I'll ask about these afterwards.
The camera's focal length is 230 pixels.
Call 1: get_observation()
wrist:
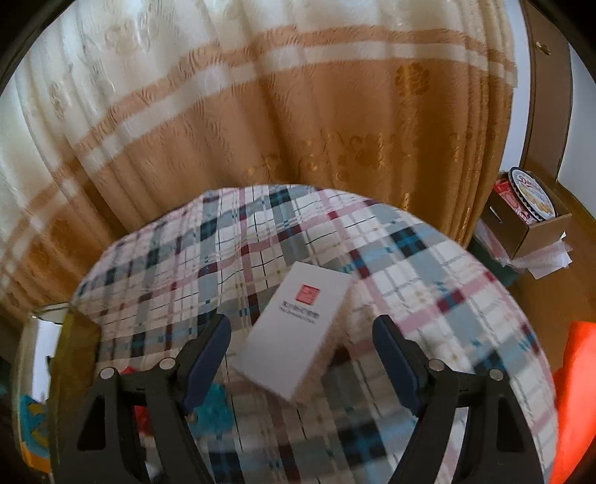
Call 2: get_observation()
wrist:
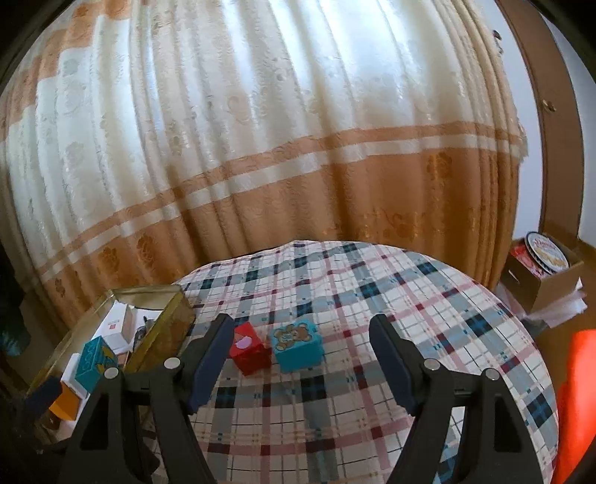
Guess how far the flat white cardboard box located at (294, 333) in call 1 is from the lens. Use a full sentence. Looking through the camera, the flat white cardboard box located at (294, 333) in call 1 is about 11.4 cm away.
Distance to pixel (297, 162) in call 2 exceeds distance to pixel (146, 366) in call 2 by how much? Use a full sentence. How much farther pixel (297, 162) in call 2 is than pixel (146, 366) in call 2 from the camera: 20.7 cm.
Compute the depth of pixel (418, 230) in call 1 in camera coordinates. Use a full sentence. From the lens, pixel (418, 230) in call 1 is about 15.8 cm away.
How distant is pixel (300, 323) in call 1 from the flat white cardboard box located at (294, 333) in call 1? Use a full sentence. distance from the flat white cardboard box located at (294, 333) in call 1 to pixel (300, 323) in call 1 is roughly 0.6 cm
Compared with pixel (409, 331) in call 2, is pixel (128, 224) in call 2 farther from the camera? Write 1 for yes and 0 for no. 1
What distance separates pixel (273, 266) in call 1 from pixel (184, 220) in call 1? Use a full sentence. The vector from pixel (273, 266) in call 1 to pixel (184, 220) in call 1 has a length of 14.7 cm.
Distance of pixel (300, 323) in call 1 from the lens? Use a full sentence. Pixel (300, 323) in call 1 is at a depth of 11.7 cm.
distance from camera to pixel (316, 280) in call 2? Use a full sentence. The distance from the camera to pixel (316, 280) in call 2 is 30.7 cm.
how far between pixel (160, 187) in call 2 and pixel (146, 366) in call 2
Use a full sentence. Measured in 3D, the distance from pixel (160, 187) in call 2 to pixel (146, 366) in call 2 is 37.5 cm.
